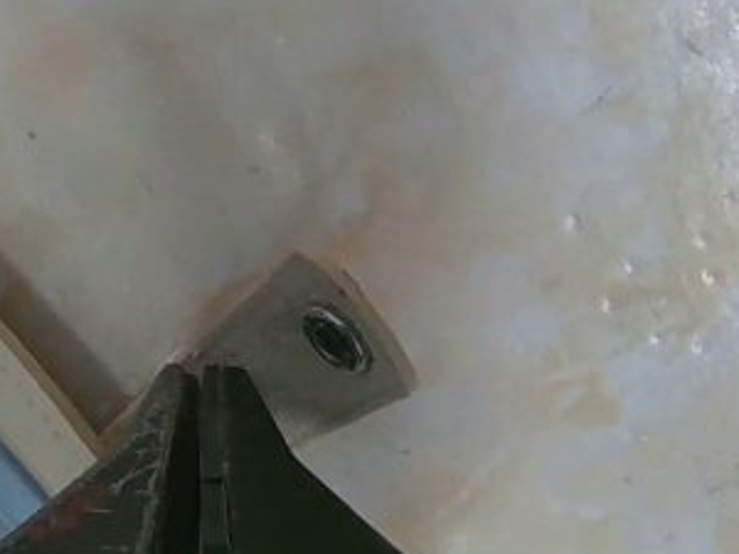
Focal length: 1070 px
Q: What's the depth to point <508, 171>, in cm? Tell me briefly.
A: The camera is separated from point <508, 171> by 14.0cm.
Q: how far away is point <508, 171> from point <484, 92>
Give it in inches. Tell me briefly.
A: The distance separating point <484, 92> and point <508, 171> is roughly 0.4in.
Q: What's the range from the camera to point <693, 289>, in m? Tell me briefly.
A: In this image, the depth of point <693, 289> is roughly 0.141m.
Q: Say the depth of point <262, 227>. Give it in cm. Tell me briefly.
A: Looking through the camera, point <262, 227> is about 14.5cm away.
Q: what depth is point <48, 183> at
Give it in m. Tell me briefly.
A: The depth of point <48, 183> is 0.146m.
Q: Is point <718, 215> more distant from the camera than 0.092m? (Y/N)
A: Y
